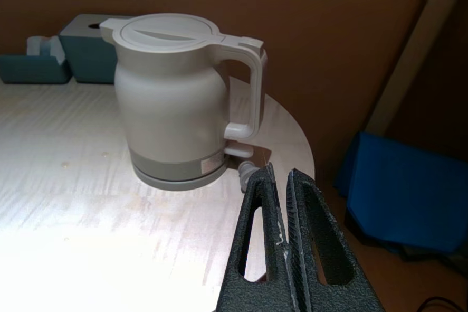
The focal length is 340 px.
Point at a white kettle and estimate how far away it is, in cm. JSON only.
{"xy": [173, 48], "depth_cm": 33.8}
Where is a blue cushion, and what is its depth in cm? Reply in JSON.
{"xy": [407, 185], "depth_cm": 75.3}
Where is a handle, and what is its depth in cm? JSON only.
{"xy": [241, 49], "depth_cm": 35.8}
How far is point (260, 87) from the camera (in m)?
0.37
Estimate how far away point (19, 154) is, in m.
0.49
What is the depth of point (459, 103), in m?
0.77
